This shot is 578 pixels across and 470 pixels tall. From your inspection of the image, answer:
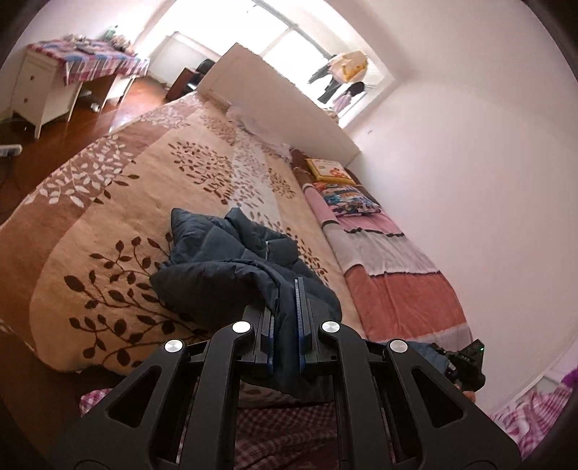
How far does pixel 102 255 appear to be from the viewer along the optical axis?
0.863 feet

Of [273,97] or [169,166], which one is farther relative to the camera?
[273,97]

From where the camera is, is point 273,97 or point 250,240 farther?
point 273,97

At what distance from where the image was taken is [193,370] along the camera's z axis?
63 mm

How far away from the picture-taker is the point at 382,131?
2091 millimetres

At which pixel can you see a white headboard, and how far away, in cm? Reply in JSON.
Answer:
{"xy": [281, 108], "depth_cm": 176.2}

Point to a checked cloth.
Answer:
(77,68)

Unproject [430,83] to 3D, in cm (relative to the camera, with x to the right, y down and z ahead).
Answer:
(168.6, -175.4, 171.7)

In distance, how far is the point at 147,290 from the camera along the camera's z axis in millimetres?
295

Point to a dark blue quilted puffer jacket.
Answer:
(224, 264)

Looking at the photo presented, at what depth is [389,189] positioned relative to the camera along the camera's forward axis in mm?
1730

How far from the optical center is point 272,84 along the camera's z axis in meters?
1.613

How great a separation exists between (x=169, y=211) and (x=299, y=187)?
111.6 cm

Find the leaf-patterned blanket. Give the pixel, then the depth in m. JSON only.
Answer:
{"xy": [108, 216], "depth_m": 0.317}

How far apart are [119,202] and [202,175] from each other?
34.5 cm

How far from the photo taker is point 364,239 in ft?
3.932

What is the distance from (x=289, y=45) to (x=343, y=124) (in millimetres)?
1613

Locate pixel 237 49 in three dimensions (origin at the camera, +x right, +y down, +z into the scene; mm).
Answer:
(-421, -1550, 1349)

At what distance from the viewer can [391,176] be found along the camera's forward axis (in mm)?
1763

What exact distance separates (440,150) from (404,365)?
6.555 feet

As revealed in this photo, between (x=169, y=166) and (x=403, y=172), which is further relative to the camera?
(x=403, y=172)
